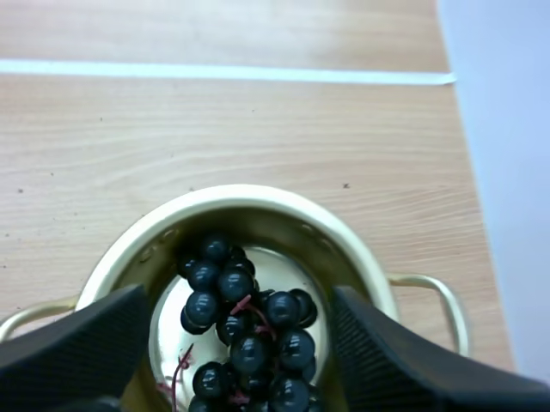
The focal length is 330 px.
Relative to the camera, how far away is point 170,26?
0.960 ft

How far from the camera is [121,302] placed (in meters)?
0.099

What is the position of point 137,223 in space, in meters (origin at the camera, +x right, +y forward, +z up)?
(-0.073, 0.174, -0.007)

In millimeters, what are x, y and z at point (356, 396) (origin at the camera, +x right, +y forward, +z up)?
(21, 89, -51)

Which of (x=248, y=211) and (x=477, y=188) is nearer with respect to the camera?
(x=248, y=211)

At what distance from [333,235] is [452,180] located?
0.522 feet

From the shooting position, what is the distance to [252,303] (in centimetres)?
19.6

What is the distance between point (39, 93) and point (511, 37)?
14.42 inches

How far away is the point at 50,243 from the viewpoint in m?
0.231

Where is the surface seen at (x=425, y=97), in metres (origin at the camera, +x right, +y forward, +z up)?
(0.137, 0.304, 0.103)

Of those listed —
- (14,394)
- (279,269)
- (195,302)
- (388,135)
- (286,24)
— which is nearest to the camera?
(14,394)

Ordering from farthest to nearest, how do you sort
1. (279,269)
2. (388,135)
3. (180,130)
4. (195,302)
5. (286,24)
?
(286,24) > (388,135) > (180,130) > (279,269) > (195,302)

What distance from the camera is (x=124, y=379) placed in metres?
0.101

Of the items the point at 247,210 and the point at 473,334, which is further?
the point at 473,334

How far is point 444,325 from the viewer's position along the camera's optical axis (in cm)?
24.8

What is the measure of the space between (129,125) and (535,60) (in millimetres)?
300

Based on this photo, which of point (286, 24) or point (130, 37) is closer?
point (130, 37)

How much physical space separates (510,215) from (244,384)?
0.225 meters

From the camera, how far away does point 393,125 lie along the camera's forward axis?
29.2 centimetres

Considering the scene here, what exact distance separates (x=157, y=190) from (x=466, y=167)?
25.8 centimetres

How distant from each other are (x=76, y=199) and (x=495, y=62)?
33.9 cm

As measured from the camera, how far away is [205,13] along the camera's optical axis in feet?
0.987

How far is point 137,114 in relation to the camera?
0.871 ft
